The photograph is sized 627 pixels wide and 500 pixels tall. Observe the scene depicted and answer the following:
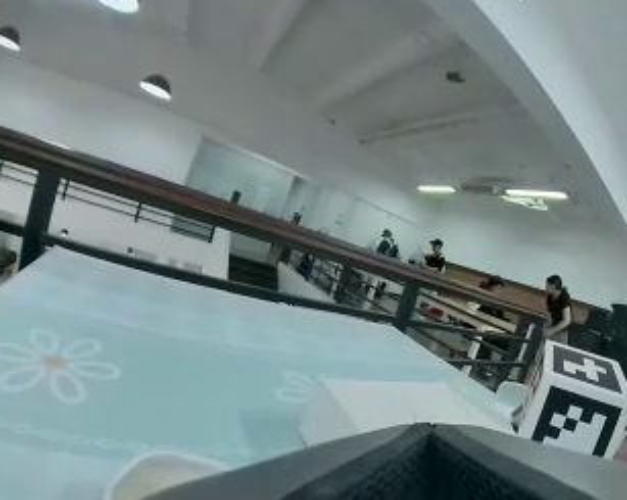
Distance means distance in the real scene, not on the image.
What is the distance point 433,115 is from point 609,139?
10.629 ft

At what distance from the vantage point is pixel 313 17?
3744 mm

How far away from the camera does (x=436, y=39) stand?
303.0 centimetres

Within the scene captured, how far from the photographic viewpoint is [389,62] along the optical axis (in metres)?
3.888

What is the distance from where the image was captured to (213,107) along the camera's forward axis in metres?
5.700

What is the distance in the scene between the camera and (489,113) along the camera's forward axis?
11.751 feet

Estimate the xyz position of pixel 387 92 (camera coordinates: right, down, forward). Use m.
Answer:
(1.035, -2.557, 4.659)

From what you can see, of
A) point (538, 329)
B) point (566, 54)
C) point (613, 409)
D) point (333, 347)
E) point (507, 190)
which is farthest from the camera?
point (507, 190)

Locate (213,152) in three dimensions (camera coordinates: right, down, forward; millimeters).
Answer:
(-1979, -1864, 6182)

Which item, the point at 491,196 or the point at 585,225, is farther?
the point at 491,196

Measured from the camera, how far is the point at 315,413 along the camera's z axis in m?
0.342

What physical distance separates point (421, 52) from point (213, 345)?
4097 millimetres

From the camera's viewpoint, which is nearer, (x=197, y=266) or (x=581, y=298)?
(x=581, y=298)

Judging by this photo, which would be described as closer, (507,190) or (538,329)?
(538,329)

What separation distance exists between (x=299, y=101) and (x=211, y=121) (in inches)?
67.89

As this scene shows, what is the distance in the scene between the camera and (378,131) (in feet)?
19.978

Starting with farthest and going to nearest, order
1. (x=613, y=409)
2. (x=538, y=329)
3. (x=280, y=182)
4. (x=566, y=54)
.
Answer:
1. (x=280, y=182)
2. (x=538, y=329)
3. (x=566, y=54)
4. (x=613, y=409)

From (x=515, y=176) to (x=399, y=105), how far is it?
2.445 meters

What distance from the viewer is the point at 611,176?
1.698 meters

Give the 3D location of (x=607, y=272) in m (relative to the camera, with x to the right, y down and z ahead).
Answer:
(4.524, 0.290, 3.354)

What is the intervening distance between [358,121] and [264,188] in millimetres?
2350

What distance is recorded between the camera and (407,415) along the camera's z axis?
1.059 feet

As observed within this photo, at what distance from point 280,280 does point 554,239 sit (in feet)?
17.044
